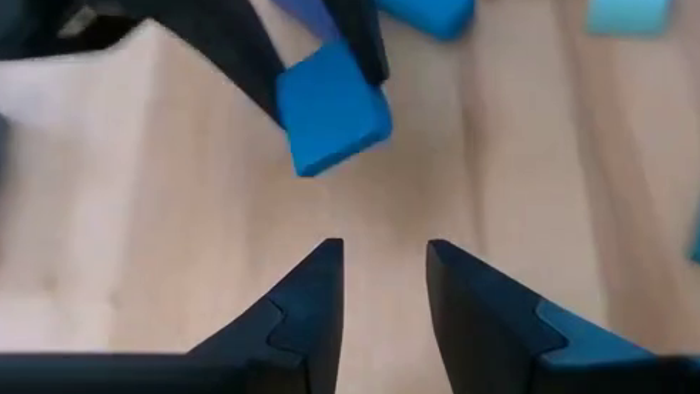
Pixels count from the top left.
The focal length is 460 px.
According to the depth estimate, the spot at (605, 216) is 190 mm from the camera.
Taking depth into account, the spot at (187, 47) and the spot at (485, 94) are 188 mm apart.
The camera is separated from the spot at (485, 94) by 221 mm.
